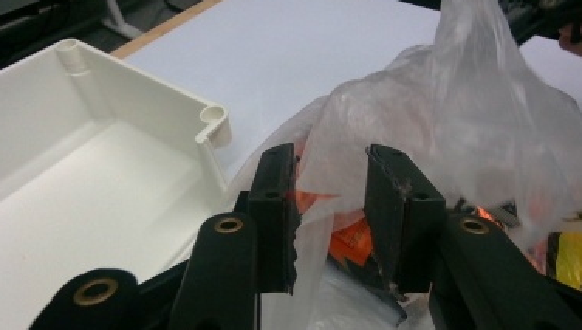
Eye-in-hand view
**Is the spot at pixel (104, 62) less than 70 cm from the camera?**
Yep

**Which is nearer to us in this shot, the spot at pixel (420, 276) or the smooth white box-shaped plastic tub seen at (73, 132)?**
Closer: the spot at pixel (420, 276)

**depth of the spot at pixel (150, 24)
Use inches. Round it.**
Close to 68 in.

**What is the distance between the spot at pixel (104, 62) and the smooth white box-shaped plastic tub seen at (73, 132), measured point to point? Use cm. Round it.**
Straight line: 9 cm.

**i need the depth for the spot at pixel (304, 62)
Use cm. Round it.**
The camera is 41 cm from the spot at pixel (304, 62).

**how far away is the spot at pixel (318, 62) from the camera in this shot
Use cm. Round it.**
It's roughly 41 cm from the lens.

